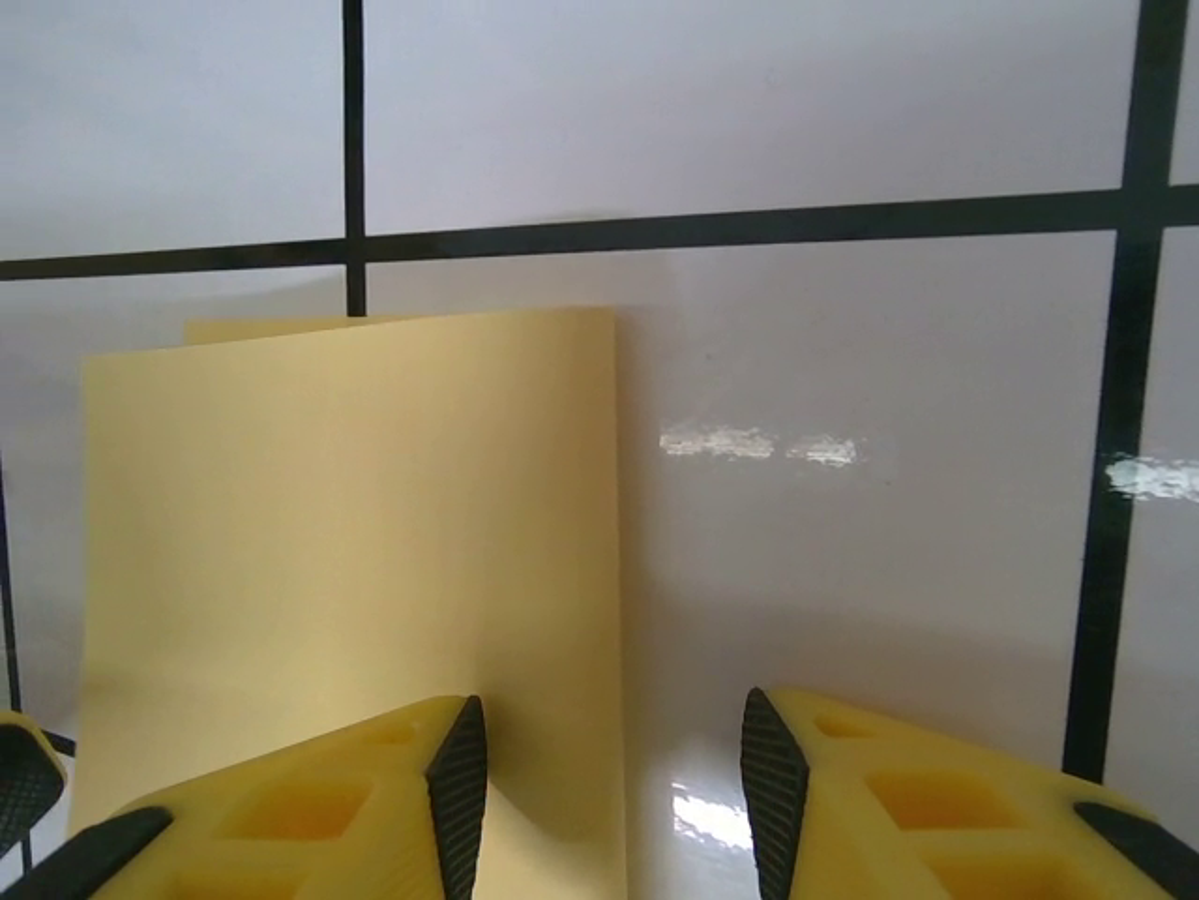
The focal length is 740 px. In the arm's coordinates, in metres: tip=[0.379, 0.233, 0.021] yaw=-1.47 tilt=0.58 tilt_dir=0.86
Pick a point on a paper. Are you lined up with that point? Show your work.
Paper: at (351, 524)
Spot straight below the gripper: (632, 714)
Error right in the picture ≈ -0.040 m
Error up in the picture ≈ 0.024 m
Picture right, in the arm's axes = (cos(yaw), sin(yaw)) = (cos(-1.47), sin(-1.47)) = (0.101, -0.995)
Picture up, in the arm's axes = (-sin(yaw), cos(yaw)) = (0.995, 0.101)
Move = error right × picture right + error up × picture up = -0.040 × (0.101, -0.995) + 0.024 × (0.995, 0.101) = (0.020, 0.042) m
New position = tip + move = (0.379, 0.233) + (0.020, 0.042) = (0.399, 0.275) m
Length of the move = √(0.020² + 0.042²) = 0.047 m
Lined up (within 0.02 m)? 0.047 ≥ 0.02, so no
